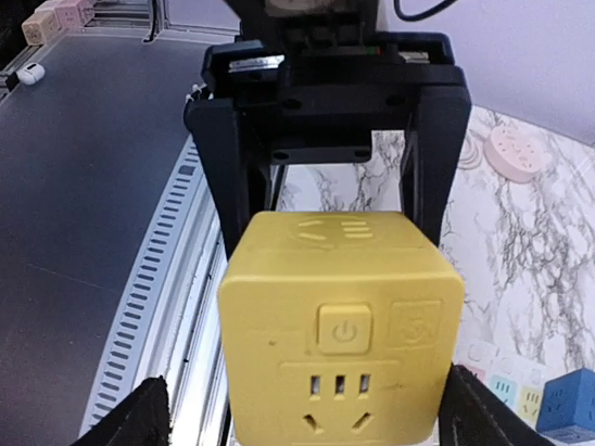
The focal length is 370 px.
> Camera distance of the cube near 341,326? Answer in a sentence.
The photo places the cube near 341,326 at a depth of 79 millimeters.
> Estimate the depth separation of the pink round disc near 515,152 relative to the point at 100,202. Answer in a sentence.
From the camera, the pink round disc near 515,152 is more distant than the point at 100,202 by 106 millimeters.
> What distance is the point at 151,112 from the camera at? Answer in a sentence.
Measured from the camera, the point at 151,112 is 501 millimeters away.
